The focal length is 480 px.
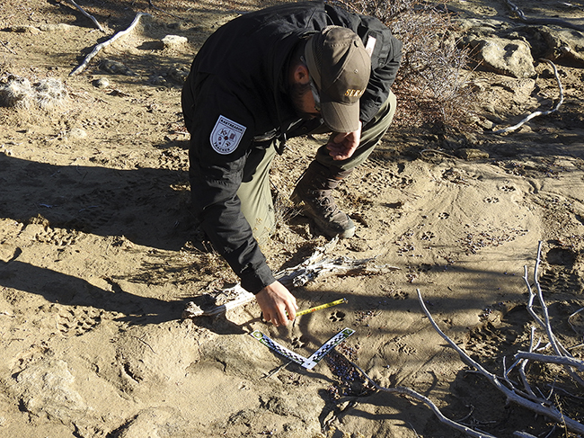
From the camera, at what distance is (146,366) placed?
2.44 meters

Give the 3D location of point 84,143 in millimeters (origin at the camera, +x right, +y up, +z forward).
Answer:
(-1776, 644, 4086)

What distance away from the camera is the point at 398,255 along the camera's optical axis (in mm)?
3309

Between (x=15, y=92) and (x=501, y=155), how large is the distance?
14.6 feet

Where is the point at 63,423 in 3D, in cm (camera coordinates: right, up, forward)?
(-104, -93, 217)

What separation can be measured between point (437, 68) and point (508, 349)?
3323 mm

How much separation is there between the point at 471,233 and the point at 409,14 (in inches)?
108

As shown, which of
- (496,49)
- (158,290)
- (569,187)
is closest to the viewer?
(158,290)

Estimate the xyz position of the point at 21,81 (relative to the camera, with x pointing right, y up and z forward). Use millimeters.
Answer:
(-2499, 1268, 4414)

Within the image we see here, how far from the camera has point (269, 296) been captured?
2.31 m

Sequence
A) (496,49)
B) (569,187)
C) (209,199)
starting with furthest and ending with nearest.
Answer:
(496,49)
(569,187)
(209,199)

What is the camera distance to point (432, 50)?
16.8 feet

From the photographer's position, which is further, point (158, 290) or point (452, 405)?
point (158, 290)

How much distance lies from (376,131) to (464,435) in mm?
1946

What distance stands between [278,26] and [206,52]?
0.40 metres

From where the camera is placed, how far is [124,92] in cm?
501

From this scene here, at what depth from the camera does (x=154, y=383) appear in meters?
2.39

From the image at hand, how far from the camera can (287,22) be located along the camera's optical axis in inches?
96.0

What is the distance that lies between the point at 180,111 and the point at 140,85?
77 cm

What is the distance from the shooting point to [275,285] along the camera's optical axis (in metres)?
2.34

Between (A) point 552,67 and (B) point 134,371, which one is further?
(A) point 552,67

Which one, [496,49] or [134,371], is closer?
[134,371]

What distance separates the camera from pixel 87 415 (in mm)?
2215
